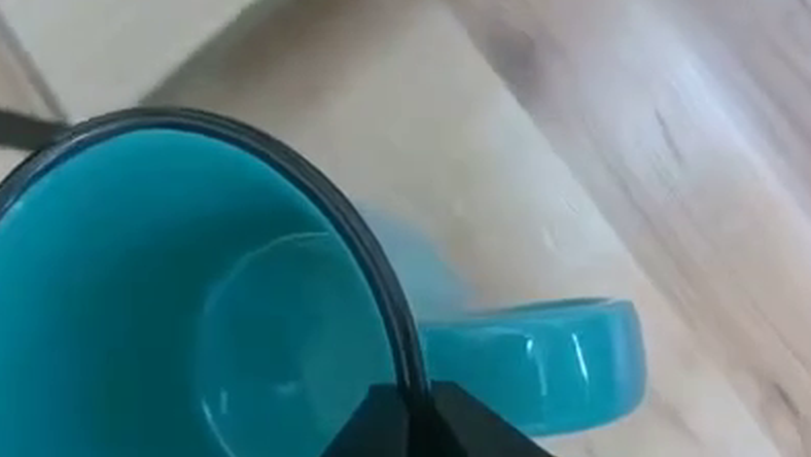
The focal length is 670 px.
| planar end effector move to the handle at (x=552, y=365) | right: 2.6 centimeters, up: 0.4 centimeters |
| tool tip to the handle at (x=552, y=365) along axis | 0.7 centimeters |
